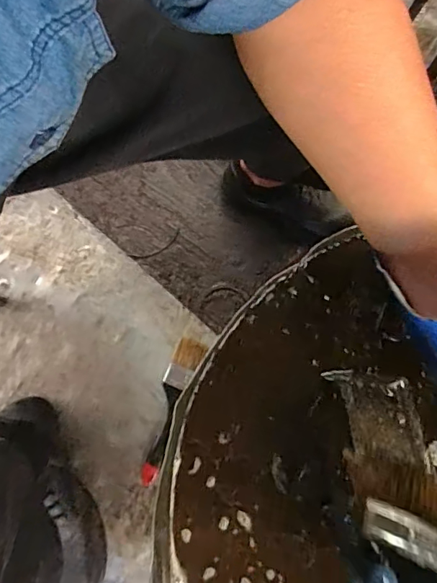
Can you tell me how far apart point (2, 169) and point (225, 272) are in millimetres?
581

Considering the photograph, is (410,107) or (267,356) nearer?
(410,107)

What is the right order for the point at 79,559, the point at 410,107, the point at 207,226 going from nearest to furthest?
the point at 410,107 < the point at 79,559 < the point at 207,226

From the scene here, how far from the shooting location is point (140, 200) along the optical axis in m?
0.84

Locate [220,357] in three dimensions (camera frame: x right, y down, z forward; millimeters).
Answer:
(3, 60, 506)

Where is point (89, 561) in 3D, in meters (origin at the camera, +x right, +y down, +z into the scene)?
(-0.176, 0.359, 0.761)

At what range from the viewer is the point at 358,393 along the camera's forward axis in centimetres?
42.4

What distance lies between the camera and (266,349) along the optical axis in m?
0.50

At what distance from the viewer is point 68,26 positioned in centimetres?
21.2

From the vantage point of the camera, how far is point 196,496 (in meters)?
0.49

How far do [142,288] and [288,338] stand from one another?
0.37 meters

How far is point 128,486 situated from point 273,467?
1.227ft

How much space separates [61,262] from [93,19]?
65.3 cm

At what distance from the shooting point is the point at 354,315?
1.636 feet

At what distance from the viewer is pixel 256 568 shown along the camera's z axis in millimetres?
482

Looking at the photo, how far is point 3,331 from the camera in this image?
834 millimetres

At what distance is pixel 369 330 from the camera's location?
0.50m

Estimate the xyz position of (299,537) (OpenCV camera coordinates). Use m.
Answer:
(0.073, 0.212, 0.483)

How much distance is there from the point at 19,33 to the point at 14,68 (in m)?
0.02

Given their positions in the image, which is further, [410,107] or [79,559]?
[79,559]

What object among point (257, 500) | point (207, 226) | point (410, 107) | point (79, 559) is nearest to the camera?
point (410, 107)

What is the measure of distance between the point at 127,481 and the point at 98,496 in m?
0.05

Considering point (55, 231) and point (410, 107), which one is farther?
point (55, 231)
